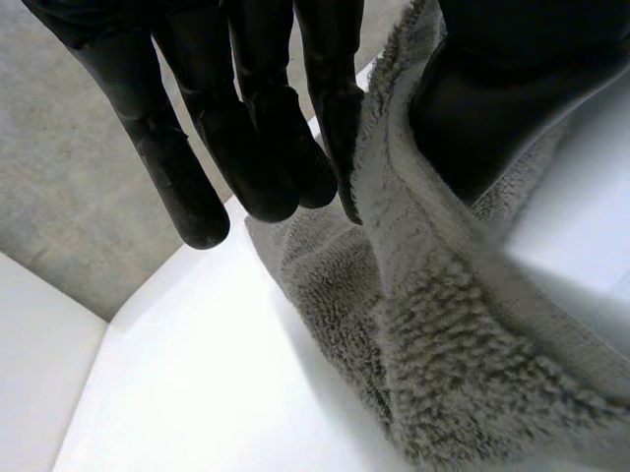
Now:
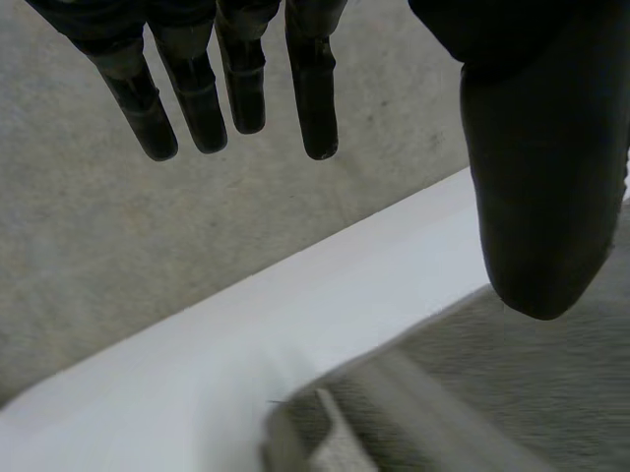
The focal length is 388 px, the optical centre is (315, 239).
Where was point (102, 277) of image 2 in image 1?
[142, 194]
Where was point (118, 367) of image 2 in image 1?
[184, 264]
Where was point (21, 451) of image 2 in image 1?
[132, 339]
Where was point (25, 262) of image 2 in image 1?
[72, 199]
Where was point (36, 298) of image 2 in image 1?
[96, 228]
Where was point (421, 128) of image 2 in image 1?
out of view
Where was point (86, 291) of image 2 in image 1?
[133, 211]
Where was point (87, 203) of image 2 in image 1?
[99, 128]
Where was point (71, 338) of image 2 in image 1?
[139, 255]
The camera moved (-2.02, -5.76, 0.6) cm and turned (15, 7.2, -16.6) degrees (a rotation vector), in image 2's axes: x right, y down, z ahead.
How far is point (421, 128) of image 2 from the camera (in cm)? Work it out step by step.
In image 1: out of view, so can't triangulate
Depth ≈ 68.8 cm
